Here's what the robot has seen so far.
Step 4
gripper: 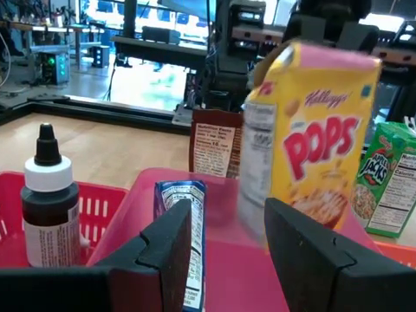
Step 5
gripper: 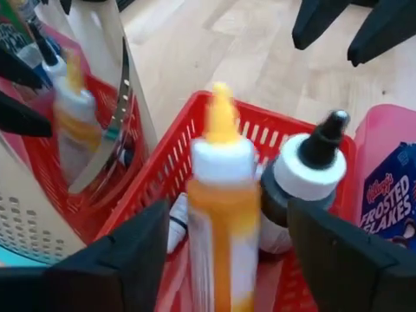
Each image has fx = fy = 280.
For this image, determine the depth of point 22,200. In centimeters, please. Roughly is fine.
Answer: around 11 cm
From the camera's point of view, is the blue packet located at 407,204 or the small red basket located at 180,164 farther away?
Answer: the small red basket
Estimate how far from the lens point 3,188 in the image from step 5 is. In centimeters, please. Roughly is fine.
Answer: around 11 cm
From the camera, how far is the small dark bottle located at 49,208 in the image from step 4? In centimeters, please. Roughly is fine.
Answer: around 17 cm
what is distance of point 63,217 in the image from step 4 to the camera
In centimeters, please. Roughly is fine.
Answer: around 18 cm
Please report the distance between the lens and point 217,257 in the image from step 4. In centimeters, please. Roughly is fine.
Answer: around 26 cm
